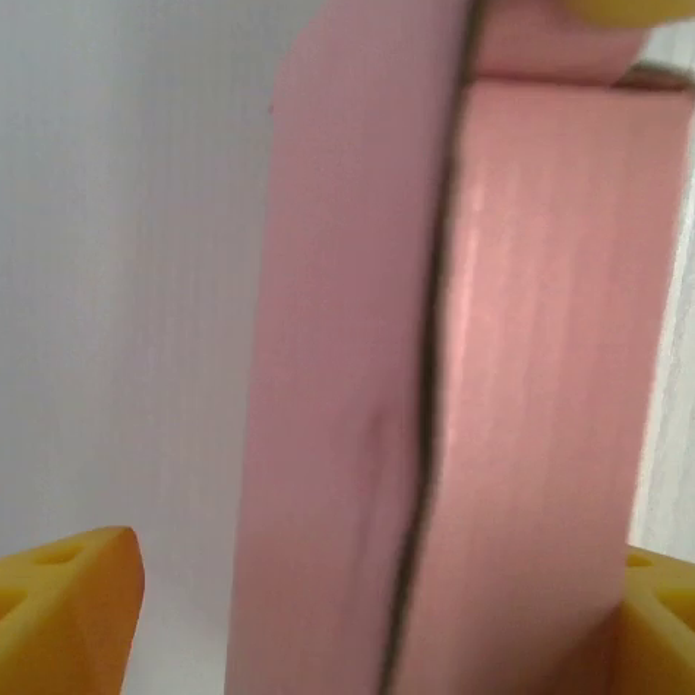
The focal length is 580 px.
- the box located at x=534, y=373 less than 28mm from the end effector fingertips
Answer yes or no.
= no
